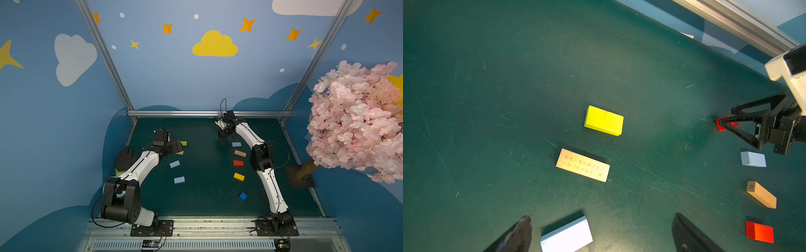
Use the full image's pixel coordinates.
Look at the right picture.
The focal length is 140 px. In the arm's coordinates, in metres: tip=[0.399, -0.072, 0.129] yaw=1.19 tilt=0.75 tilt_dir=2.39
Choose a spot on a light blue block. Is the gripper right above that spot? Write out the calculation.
Light blue block: at (566, 235)
Going straight down, the gripper lands at: (577, 186)
Offset right in the picture ≈ -0.014 m
Offset up in the picture ≈ -0.051 m
Picture right, in the arm's axes = (cos(yaw), sin(yaw)) = (cos(1.19), sin(1.19)) = (0.372, 0.928)
Picture up, in the arm's axes = (-sin(yaw), cos(yaw)) = (-0.928, 0.372)
Move = offset right · picture right + offset up · picture up = -0.014 · (0.372, 0.928) + (-0.051) · (-0.928, 0.372) = (0.042, -0.032) m
Goal = tip + move = (0.399, -0.072) + (0.042, -0.032) = (0.441, -0.104) m
Distance to move = √(0.042² + (-0.032)²) = 0.053 m
Lined up (within 0.02 m)? 0.053 ≥ 0.02, so no
